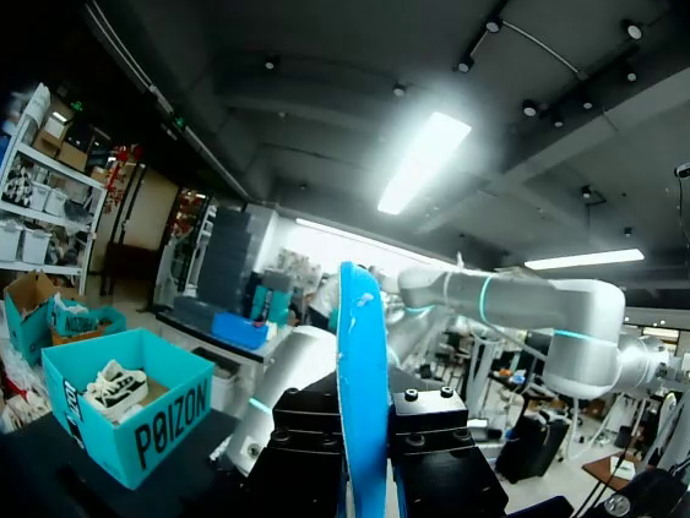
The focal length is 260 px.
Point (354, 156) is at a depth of 303 cm.
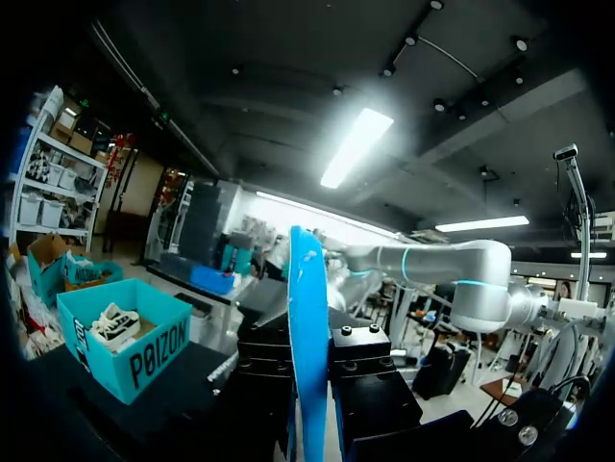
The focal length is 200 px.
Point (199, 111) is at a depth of 243 cm.
